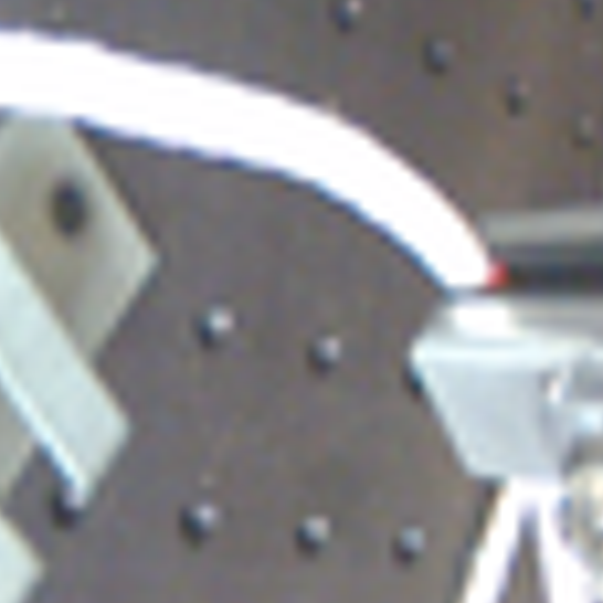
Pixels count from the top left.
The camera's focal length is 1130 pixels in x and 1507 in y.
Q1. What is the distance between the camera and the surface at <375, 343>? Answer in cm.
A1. 22.2

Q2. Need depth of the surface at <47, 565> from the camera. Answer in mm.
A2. 175

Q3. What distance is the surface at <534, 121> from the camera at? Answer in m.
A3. 0.256

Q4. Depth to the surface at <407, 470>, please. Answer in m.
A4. 0.226

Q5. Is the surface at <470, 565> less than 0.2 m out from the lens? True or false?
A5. false

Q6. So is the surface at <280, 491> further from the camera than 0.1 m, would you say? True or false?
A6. true

